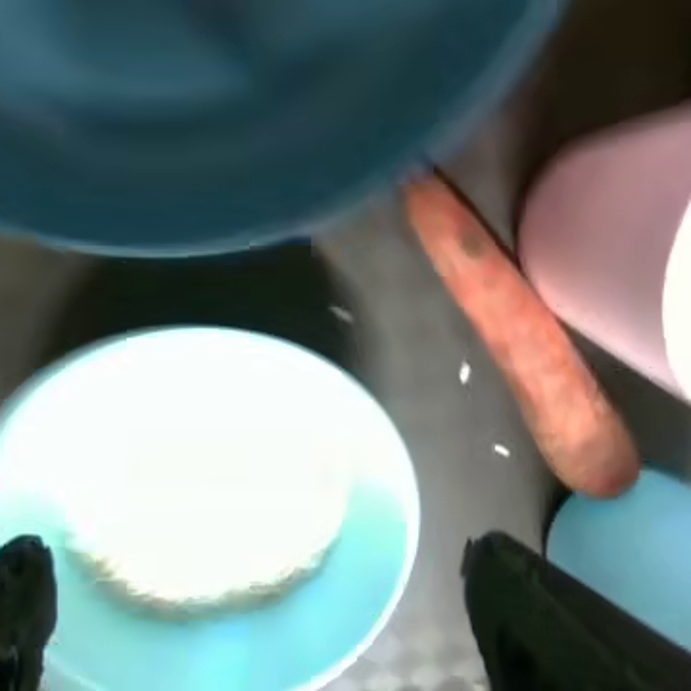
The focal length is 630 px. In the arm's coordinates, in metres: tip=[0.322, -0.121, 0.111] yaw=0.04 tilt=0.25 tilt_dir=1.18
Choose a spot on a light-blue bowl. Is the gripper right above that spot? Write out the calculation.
Light-blue bowl: at (281, 645)
Spot straight below the gripper: (219, 392)
Gap right in the picture ≈ 0.019 m
Gap up in the picture ≈ -0.082 m
Picture right, in the arm's axes = (cos(yaw), sin(yaw)) = (cos(0.04), sin(0.04)) = (0.999, 0.040)
Picture up, in the arm's axes = (-sin(yaw), cos(yaw)) = (-0.040, 0.999)
Move = gap right × picture right + gap up × picture up = 0.019 × (0.999, 0.040) + (-0.082) × (-0.040, 0.999) = (0.022, -0.081) m
New position = tip + move = (0.322, -0.121) + (0.022, -0.081) = (0.344, -0.202) m
Distance to move = √(0.022² + (-0.081)²) = 0.084 m
Lined up (within 0.02 m)? 0.084 ≥ 0.02, so no
